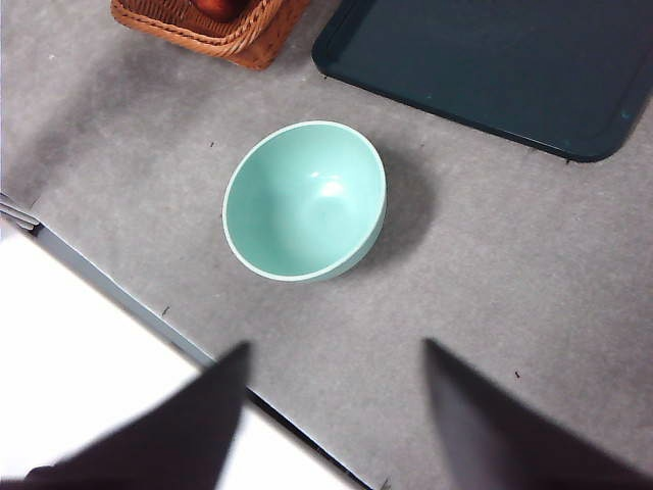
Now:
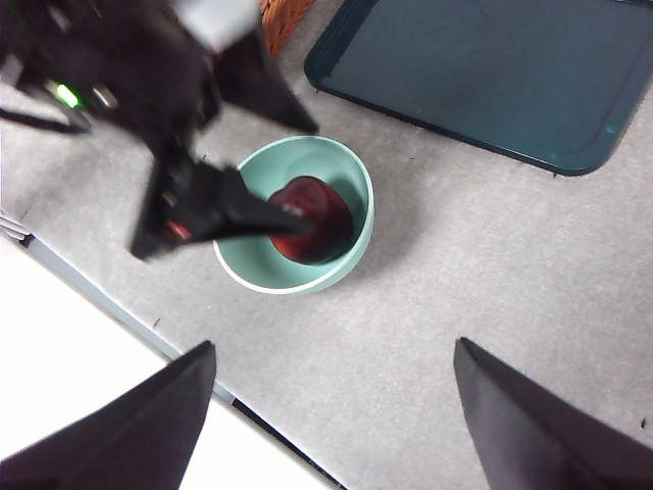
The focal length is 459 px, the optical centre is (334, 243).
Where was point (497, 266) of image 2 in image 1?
[508, 255]
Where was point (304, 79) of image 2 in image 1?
[312, 64]
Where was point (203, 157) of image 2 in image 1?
[211, 145]
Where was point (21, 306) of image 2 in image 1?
[31, 295]
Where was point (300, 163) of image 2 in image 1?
[308, 151]
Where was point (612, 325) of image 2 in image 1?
[625, 313]
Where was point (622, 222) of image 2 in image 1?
[637, 209]
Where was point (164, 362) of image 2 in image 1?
[174, 353]
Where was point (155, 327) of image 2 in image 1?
[164, 315]
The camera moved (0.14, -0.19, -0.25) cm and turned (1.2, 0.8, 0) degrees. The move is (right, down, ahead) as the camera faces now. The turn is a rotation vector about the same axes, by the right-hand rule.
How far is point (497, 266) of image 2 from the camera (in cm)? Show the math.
In image 1: (508, 255)
Lens distortion: small
With the camera's turn undone = (508, 255) rotated by (-1.2, -0.8, 0) degrees = (501, 265)
Shift in x = 501 - 497 = 4 px, too small to triangulate
Depth by eye: about 31.6 cm
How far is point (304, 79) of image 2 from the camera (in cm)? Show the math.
In image 1: (312, 64)
Lens distortion: small
With the camera's turn undone = (312, 64) rotated by (-1.2, -0.8, 0) degrees = (306, 75)
Shift in y = 75 - 79 = -4 px, too small to triangulate
Depth by eye: about 43.2 cm
